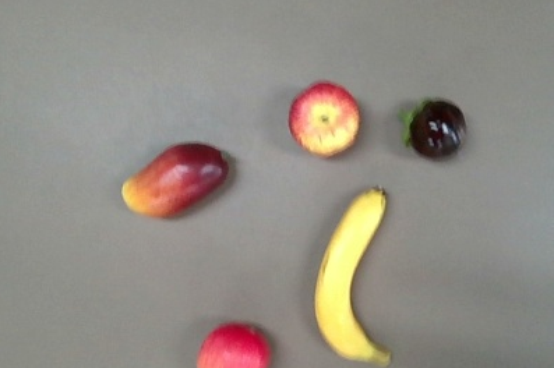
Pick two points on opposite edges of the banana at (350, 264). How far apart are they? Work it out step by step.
Real span: about 16.6 cm
Edge pixels: (349, 204), (353, 358)
Span in the image = sqrt((353 - 349)^2 + (358 - 204)^2) = 154 px
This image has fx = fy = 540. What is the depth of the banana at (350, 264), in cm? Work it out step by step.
Depth = focal length * real span / span in the image = 540 * 16.6 / 154 = 58.2 cm
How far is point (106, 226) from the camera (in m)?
0.64
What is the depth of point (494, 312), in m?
0.59
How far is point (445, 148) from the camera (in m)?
0.55
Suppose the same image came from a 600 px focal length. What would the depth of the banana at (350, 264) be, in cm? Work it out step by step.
Depth = focal length * real span / span in the image = 600 * 16.6 / 154 = 64.7 cm
